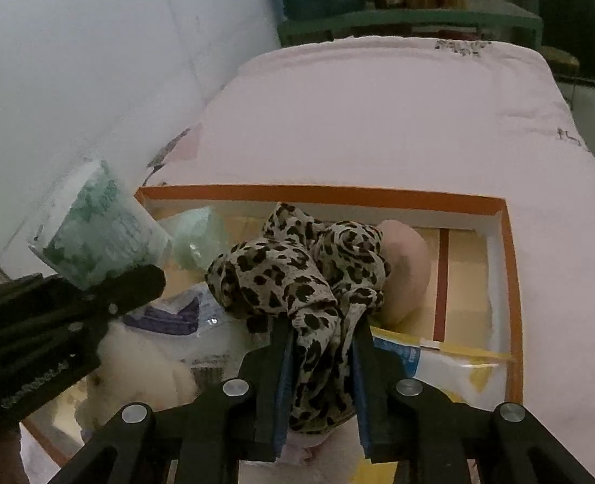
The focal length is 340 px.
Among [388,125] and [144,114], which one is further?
[144,114]

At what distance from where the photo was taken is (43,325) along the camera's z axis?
10.2 centimetres

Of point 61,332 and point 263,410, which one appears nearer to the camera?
point 263,410

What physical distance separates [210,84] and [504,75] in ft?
1.653

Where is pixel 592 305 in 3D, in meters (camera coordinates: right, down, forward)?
(0.184, 0.042, 0.148)

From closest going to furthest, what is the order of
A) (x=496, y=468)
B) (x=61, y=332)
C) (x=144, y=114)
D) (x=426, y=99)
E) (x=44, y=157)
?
(x=496, y=468) < (x=61, y=332) < (x=44, y=157) < (x=426, y=99) < (x=144, y=114)

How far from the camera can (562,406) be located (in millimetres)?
119

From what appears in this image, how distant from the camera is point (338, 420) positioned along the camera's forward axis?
4.04 inches

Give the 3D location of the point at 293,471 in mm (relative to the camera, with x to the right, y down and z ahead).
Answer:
(-3, 79, 96)

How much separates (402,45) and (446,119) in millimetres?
233

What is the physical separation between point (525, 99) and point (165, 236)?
0.409 metres

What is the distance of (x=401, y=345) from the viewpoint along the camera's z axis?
13.7cm

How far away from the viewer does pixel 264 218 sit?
257 millimetres

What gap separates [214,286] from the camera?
0.448 feet

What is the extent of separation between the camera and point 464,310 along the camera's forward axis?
17.1 cm

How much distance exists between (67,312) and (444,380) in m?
0.164

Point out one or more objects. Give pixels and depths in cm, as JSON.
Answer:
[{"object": "pink plush", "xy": [406, 266], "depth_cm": 16.2}, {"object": "cream plush", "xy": [140, 369], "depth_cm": 12.7}, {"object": "leopard-print cloth", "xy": [303, 277], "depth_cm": 11.6}, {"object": "box", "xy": [509, 244], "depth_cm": 16.1}]

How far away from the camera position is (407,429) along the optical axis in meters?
0.067
